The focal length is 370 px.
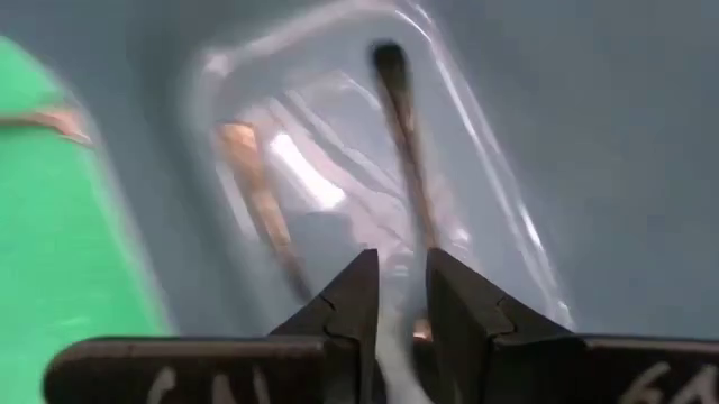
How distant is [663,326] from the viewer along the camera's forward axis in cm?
15.0

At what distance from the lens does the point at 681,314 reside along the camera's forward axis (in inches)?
5.67

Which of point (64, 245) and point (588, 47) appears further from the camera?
point (64, 245)

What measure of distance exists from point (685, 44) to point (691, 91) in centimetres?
1.5

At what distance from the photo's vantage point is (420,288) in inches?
7.86

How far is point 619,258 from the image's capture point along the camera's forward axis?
169mm

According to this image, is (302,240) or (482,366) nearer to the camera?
(482,366)

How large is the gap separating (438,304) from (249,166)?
0.447 feet

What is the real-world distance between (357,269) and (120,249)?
15.8 cm

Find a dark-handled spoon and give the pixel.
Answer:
[407, 157]

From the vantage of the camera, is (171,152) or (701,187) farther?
(171,152)

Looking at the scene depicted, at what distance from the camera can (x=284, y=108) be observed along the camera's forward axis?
7.89 inches

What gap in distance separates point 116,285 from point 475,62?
8.87 inches

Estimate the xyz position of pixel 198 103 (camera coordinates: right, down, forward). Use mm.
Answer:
(-87, -53, 190)

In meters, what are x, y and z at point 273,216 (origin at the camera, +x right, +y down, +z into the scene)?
(-0.048, 0.006, 0.194)

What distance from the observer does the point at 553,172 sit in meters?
0.186

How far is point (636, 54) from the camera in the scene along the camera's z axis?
0.129m

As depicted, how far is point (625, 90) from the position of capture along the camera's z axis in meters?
0.138
